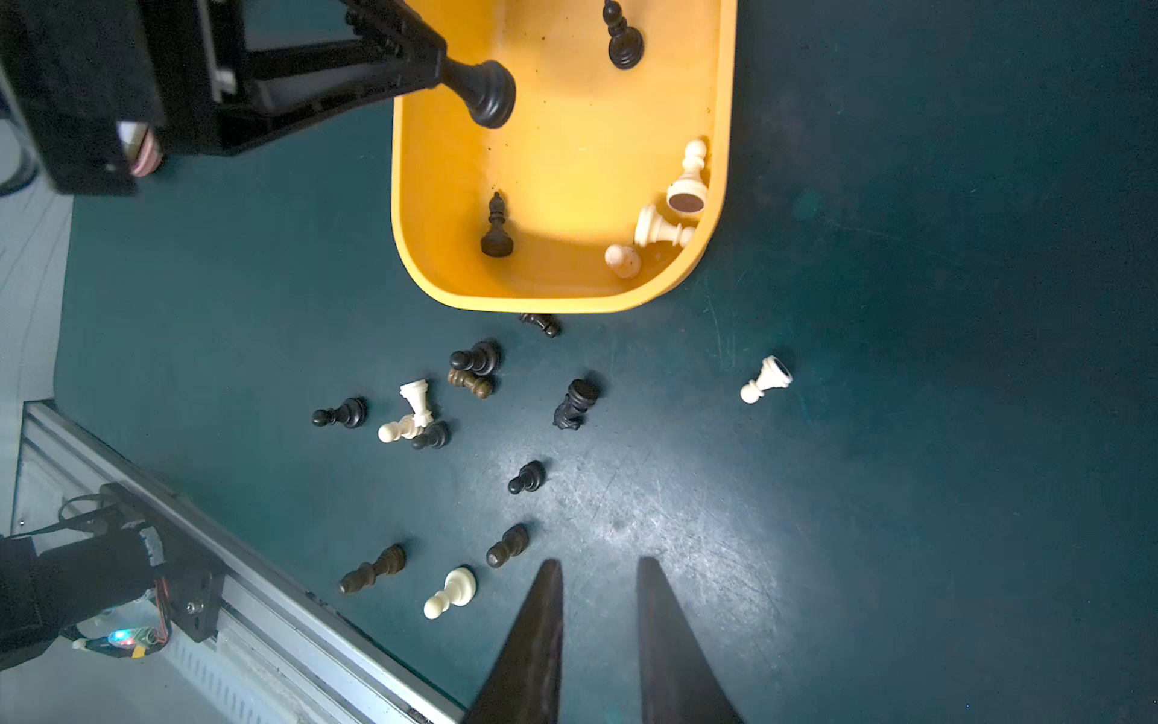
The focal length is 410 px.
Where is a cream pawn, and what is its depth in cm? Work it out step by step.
Position in the image: (766, 380)
Endpoints: (742, 399), (783, 366)
Size in the image = sqrt((783 - 742)^2 + (399 - 366)^2) = 53 px
True size ≈ 2.5 cm
Distance from the camera = focal length * true size / size in the image = 410 * 2.5 / 53 = 19.3 cm
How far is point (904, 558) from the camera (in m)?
0.189
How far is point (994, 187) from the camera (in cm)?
17.9
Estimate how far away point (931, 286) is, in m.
0.186
